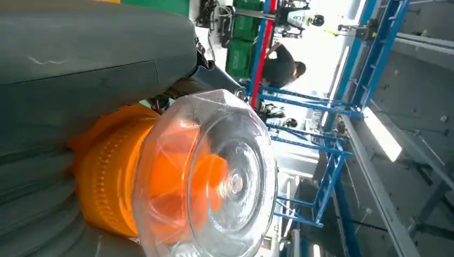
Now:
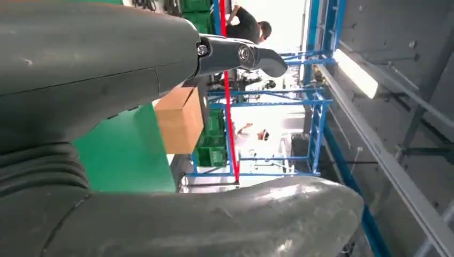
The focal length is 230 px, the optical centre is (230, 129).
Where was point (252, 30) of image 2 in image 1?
[288, 67]
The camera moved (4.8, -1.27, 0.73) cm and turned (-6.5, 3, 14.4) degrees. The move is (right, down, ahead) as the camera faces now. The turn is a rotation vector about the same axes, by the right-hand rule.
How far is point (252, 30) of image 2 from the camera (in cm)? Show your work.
Match in image 1: (288, 67)
Lens distortion: small
With the camera's turn undone = (288, 67) rotated by (6.5, -3, -14.4) degrees = (257, 27)
Parallax in x = 257 − 252 = 5 px, too small to triangulate
Estimated depth ≈ 278.8 cm
